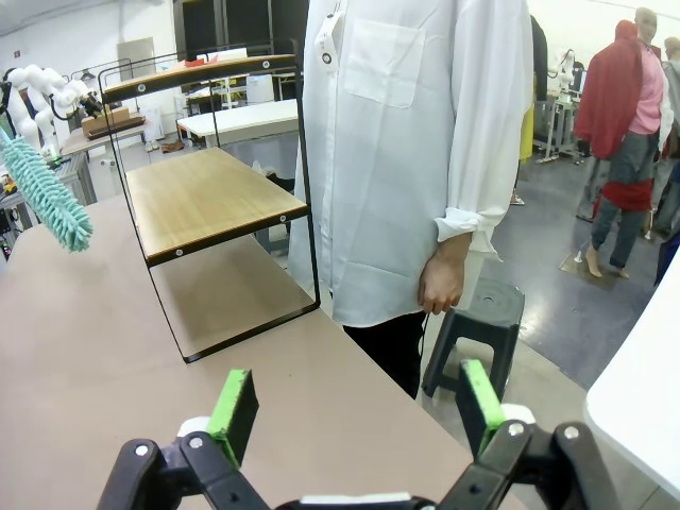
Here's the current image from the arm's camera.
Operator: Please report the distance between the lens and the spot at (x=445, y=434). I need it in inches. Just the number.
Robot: 14.7
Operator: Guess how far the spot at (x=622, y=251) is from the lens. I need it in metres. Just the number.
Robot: 1.839
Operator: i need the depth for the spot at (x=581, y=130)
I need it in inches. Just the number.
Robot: 67.5
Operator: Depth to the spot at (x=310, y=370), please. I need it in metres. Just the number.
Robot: 0.460
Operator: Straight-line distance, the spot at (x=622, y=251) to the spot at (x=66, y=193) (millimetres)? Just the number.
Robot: 2519
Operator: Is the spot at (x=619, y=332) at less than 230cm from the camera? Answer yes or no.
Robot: yes
